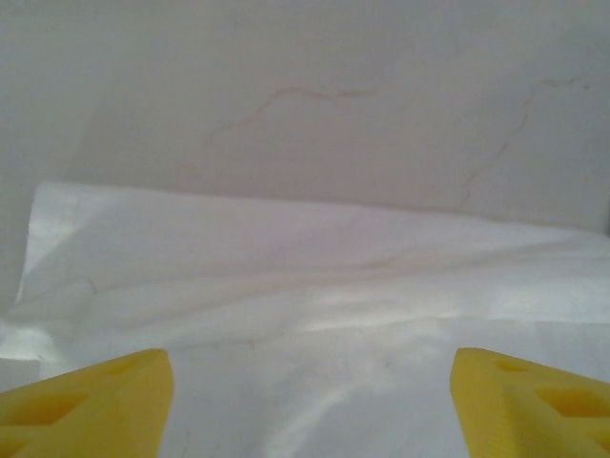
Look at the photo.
Estimate the distance that separates the spot at (501, 161) and the shirt at (305, 287). Report lengths in cm. Tell me briefly.
19.3 cm

Estimate the distance that separates the spot at (280, 435) and the spot at (500, 134). Report lengths in cm. Tell me briefly.
27.7 cm

Estimate the distance that separates the spot at (154, 29) and the spot at (189, 127). Report lengths in cm. Tell me briefly.
7.3 cm

Estimate the distance that separates the spot at (137, 178) and the spot at (158, 83). Report lengths in cm. Tell me briefly.
6.6 cm

Which is the more distant of the spot at (280, 435) and the spot at (154, 29)? Tell me briefly.
The spot at (154, 29) is the farther one.

Estimate how far from the lens the shirt at (305, 287) is. Report lengths in cm. Tell me briefly.
It's 22.9 cm away.

